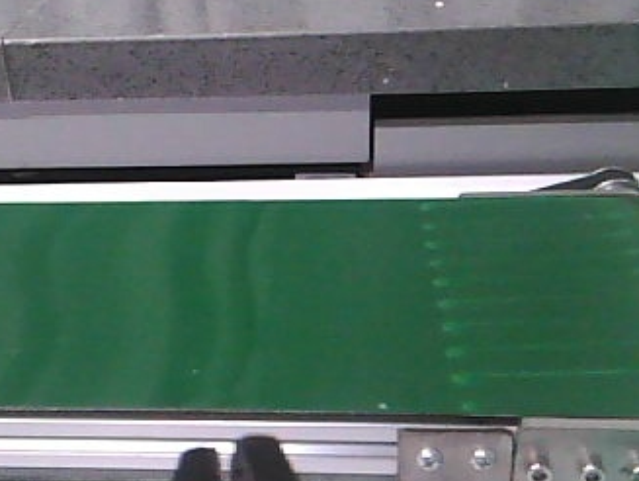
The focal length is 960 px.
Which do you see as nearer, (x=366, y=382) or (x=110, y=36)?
(x=366, y=382)

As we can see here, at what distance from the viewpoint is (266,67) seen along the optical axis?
56.9 centimetres

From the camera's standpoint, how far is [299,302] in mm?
350

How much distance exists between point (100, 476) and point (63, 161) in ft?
1.124

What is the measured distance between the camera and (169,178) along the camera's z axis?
0.619 metres

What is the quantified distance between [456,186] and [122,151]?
21.0 cm

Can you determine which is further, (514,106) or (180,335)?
(514,106)

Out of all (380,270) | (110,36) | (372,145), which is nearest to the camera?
(380,270)

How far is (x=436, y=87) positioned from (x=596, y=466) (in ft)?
1.062

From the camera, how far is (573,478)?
0.291 m

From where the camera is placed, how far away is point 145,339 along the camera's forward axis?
1.083 feet

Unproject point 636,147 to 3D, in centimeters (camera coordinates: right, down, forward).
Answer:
(18.9, -5.6, 60.8)

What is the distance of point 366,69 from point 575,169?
0.485 ft

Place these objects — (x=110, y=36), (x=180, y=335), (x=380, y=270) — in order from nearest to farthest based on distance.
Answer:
(x=180, y=335), (x=380, y=270), (x=110, y=36)

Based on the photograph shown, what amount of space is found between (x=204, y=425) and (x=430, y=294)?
0.104 m

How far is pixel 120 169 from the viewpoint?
24.20 inches

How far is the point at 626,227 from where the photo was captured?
0.398 metres

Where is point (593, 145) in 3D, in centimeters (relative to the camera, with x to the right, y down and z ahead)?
(16.4, -5.7, 60.7)

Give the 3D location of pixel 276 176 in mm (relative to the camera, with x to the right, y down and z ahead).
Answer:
(-28, -41, 619)

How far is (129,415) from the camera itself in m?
0.295

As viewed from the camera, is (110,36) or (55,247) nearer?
(55,247)

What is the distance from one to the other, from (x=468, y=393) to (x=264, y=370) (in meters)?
0.064

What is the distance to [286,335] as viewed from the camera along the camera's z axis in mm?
332
